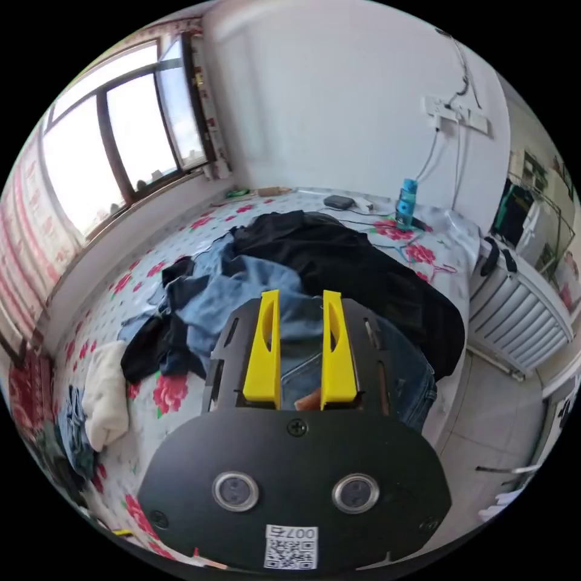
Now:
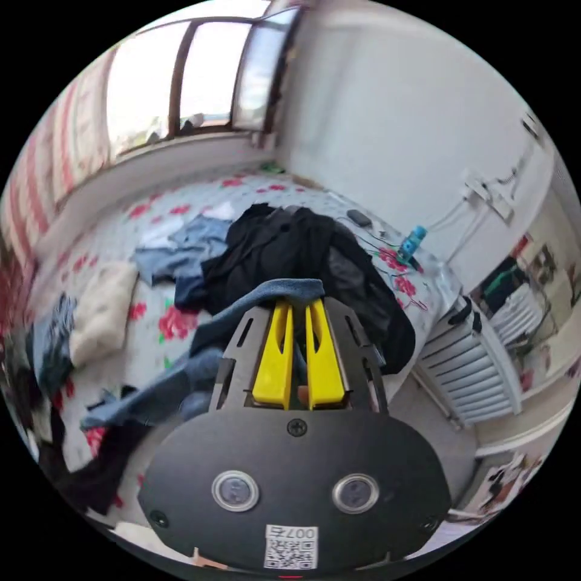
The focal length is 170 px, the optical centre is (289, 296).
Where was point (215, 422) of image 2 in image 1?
on the gripper
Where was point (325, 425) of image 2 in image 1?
on the gripper
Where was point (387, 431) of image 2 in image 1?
on the gripper
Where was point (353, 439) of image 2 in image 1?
on the gripper
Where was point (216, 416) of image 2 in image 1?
on the gripper
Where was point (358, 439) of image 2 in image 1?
on the gripper
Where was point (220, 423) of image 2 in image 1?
on the gripper
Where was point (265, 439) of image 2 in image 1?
on the gripper
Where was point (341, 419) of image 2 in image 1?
on the gripper
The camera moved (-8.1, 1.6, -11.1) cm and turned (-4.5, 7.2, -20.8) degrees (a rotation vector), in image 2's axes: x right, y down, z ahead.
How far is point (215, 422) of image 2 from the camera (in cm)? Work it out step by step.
In image 1: it moves with the camera, so can't triangulate
Estimated depth ≈ 4.5 cm
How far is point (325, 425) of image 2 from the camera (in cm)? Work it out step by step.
In image 1: it moves with the camera, so can't triangulate
Estimated depth ≈ 4.5 cm
